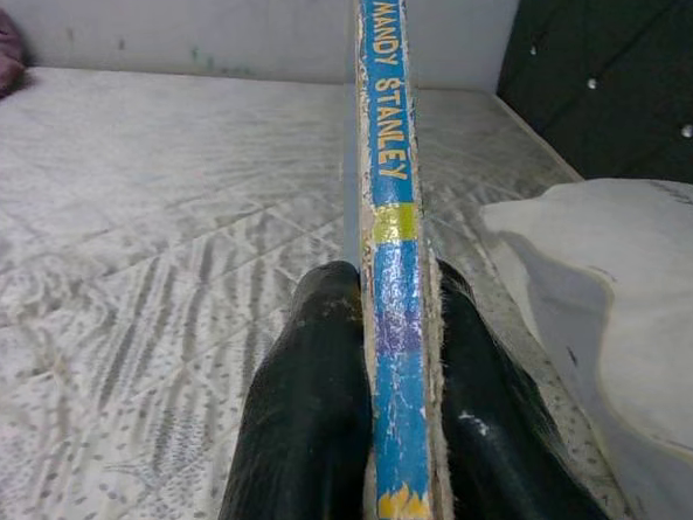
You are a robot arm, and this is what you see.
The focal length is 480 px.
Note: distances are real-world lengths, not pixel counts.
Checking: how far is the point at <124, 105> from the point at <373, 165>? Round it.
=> It's about 116 cm.
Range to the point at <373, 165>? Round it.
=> The point at <373, 165> sits about 8 cm away.
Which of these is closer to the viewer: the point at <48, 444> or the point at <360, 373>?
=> The point at <360, 373> is closest.
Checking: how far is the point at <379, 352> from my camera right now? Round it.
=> 6 cm, roughly.
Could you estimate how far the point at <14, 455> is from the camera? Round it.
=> 42 cm or so.
